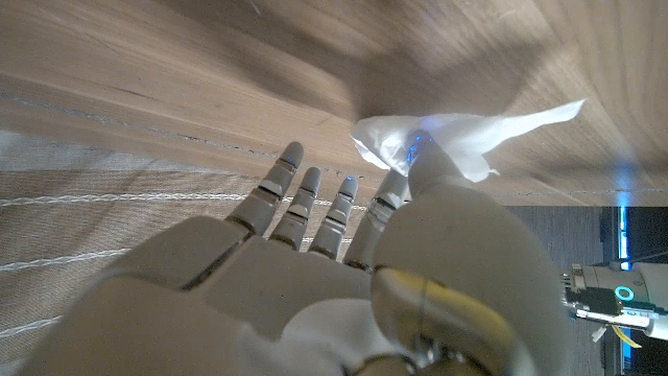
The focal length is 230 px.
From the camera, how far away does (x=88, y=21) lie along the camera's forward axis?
137 mm

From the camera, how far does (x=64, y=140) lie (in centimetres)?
41.2

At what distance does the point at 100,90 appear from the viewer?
221mm

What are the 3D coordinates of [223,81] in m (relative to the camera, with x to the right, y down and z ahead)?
(-0.096, -0.089, 0.196)

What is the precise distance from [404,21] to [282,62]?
0.085 metres

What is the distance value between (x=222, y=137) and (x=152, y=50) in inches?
7.48

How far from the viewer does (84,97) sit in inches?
9.43

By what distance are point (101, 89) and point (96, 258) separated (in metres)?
0.418

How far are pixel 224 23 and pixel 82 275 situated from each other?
59.2 centimetres

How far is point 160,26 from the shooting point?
138 mm

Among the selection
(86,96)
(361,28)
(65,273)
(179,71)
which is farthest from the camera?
(65,273)

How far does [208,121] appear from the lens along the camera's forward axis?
0.287 meters

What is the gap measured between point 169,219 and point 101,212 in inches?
4.54

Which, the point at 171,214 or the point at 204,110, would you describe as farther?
the point at 171,214

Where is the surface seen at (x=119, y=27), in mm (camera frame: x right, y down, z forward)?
(-132, -94, 141)

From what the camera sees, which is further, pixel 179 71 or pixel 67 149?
pixel 67 149

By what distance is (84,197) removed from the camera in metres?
0.467

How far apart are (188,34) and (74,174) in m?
0.538

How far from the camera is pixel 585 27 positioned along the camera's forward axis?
0.395 feet

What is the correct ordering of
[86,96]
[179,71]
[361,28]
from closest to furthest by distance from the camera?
[361,28] < [179,71] < [86,96]

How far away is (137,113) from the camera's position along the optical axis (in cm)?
27.2

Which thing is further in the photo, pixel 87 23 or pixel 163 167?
pixel 163 167

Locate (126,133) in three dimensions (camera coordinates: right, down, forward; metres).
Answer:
(-0.318, -0.088, 0.352)
